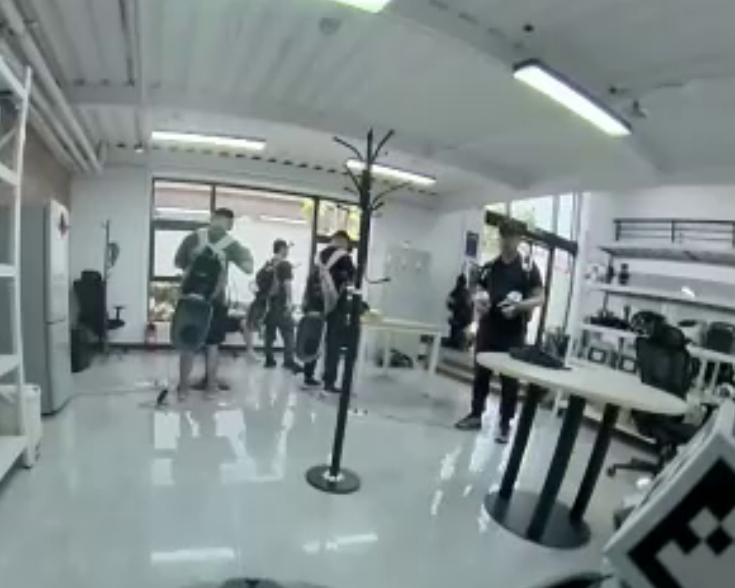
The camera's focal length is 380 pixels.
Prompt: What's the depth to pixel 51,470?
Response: 1.27m

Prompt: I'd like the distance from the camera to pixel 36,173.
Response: 2.95m

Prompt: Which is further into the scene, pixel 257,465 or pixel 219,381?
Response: Pixel 219,381

